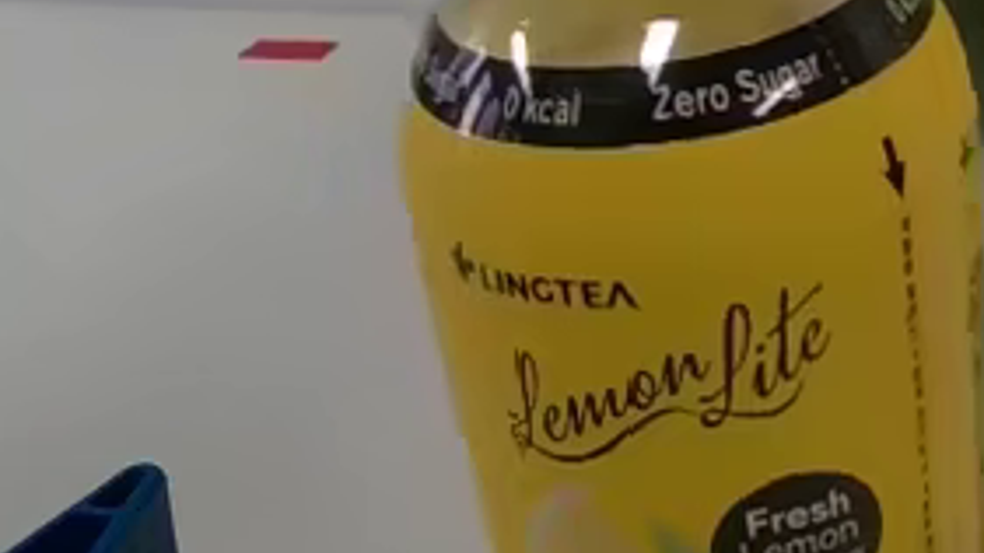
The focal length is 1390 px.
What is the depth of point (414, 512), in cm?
32.6
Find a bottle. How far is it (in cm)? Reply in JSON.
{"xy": [702, 236], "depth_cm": 12.2}
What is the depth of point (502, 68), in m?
0.128
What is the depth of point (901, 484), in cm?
14.1
